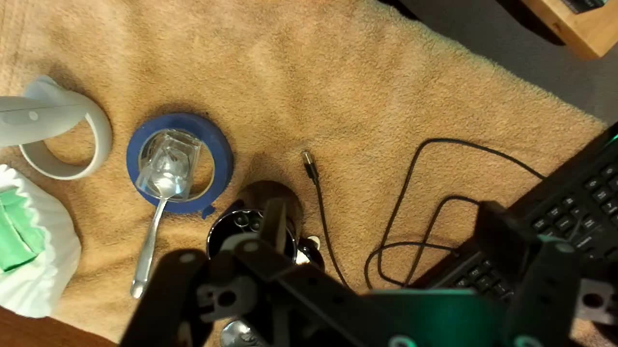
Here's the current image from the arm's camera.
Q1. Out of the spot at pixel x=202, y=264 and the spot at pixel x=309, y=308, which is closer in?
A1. The spot at pixel x=309, y=308

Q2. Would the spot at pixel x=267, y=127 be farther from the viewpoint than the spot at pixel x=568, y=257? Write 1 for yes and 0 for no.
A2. 1

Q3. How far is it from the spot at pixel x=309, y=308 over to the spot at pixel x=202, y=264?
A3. Approximately 40 millimetres

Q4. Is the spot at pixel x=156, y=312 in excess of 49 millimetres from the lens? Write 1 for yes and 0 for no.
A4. 1

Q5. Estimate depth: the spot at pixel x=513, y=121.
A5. Approximately 366 millimetres

